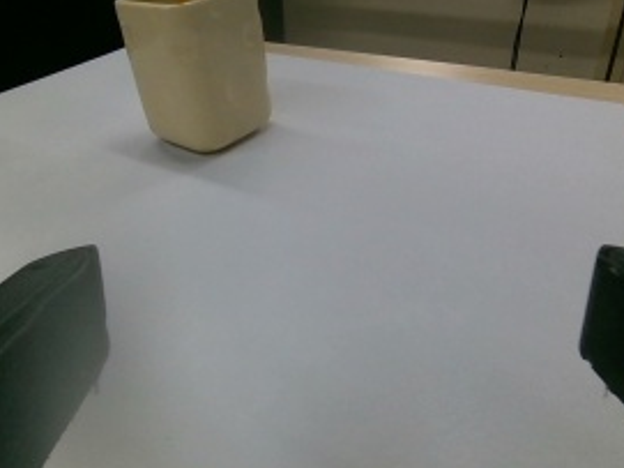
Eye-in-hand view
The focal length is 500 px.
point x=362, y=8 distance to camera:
153.8 centimeters
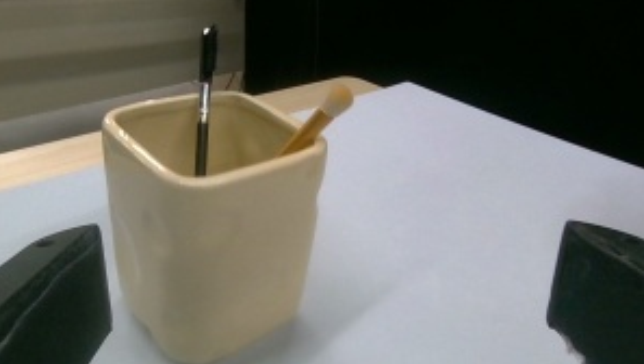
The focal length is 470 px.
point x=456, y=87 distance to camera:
121.0 centimeters
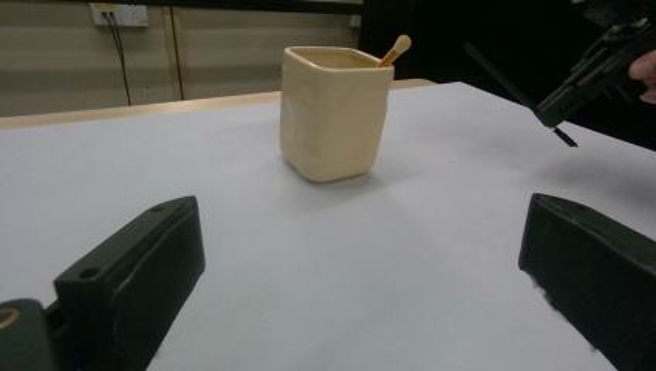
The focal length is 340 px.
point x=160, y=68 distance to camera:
132.5 centimeters
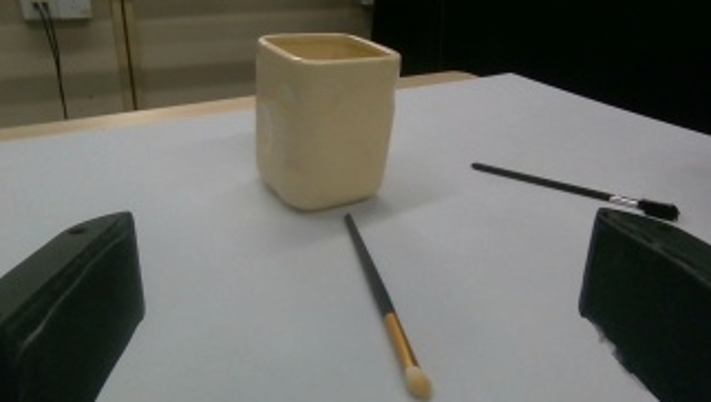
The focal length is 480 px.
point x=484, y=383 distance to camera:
23.1 centimeters
